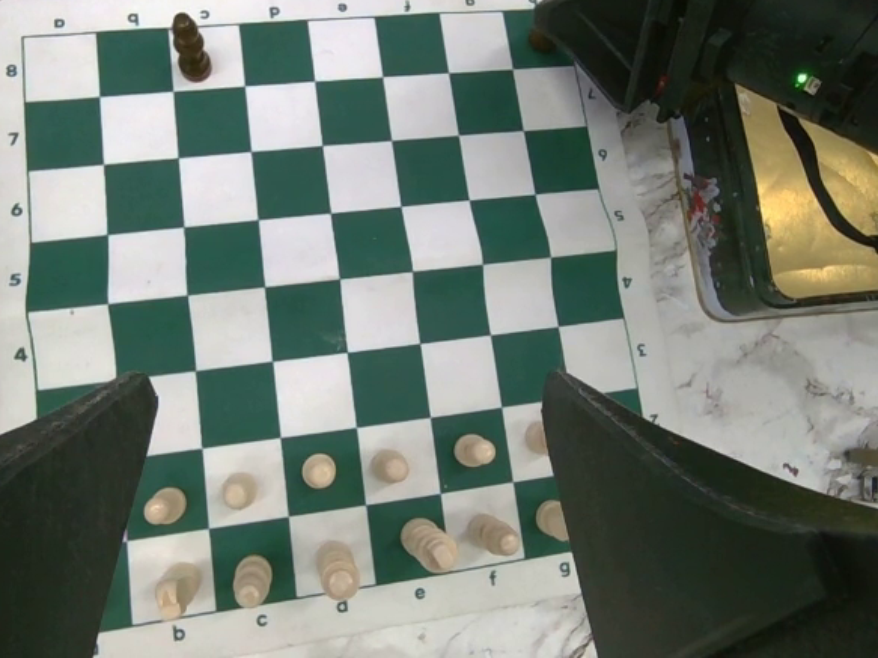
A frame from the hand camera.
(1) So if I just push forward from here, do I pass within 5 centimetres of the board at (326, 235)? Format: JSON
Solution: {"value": false}
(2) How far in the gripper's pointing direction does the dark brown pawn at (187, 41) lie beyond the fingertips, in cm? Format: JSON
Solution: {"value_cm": 22}
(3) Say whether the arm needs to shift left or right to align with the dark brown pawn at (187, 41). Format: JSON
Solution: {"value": "left"}
